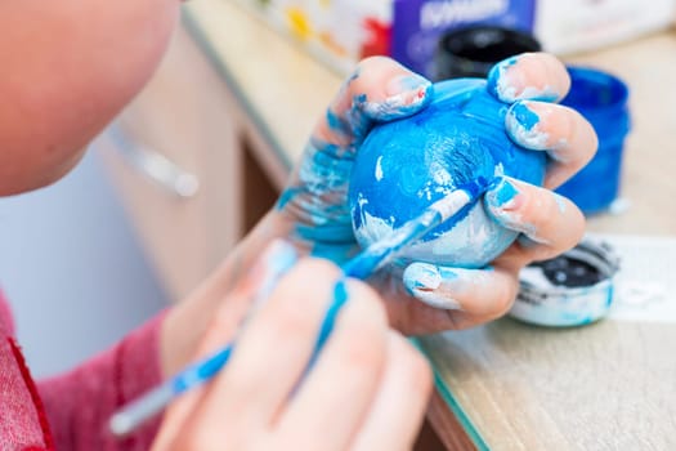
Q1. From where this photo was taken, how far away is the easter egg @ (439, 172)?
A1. about 16.7 in

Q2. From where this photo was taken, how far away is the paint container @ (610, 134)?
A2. about 20.5 in

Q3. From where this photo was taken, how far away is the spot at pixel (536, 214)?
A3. about 16.8 in

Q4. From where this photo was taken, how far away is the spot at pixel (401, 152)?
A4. about 16.9 in

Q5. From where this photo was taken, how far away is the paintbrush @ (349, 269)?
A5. about 15.1 in

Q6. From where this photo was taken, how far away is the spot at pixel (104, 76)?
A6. about 17.9 in

